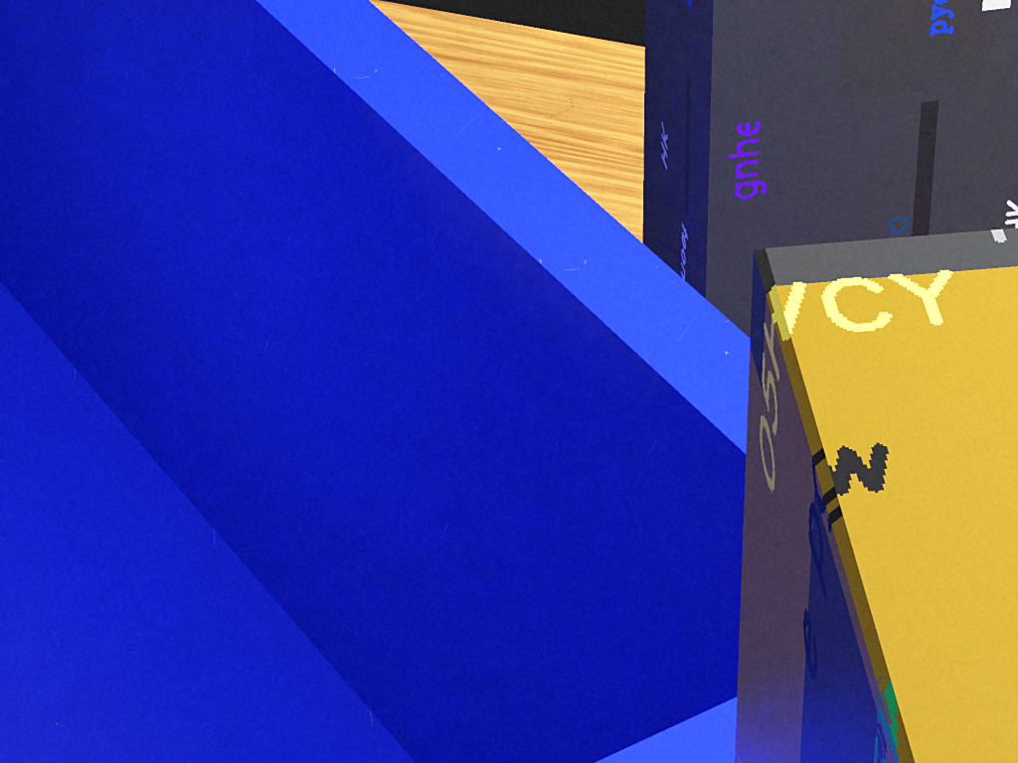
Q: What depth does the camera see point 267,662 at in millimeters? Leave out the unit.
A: 535
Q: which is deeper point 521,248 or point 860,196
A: point 860,196
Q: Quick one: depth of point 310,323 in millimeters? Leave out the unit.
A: 491
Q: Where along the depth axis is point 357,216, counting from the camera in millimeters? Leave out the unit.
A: 463
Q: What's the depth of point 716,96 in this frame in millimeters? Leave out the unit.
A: 484
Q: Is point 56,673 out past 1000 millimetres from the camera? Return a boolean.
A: false
